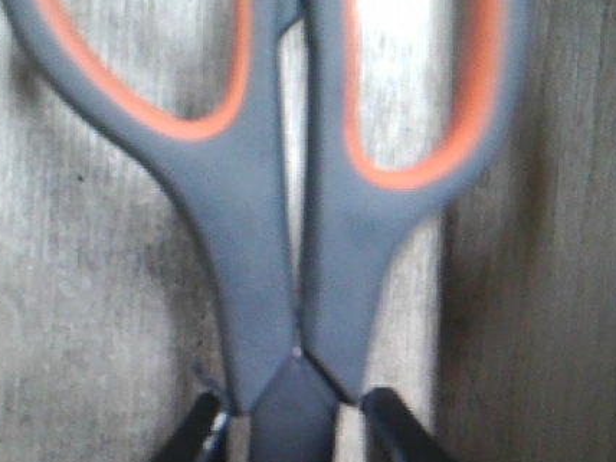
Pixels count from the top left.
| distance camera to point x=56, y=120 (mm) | 144 |
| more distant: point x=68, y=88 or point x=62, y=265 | point x=62, y=265 |
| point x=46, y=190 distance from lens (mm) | 143 |
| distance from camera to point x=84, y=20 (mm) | 146 |
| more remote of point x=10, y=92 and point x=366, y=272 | point x=10, y=92 |
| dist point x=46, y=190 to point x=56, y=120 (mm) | 14 |
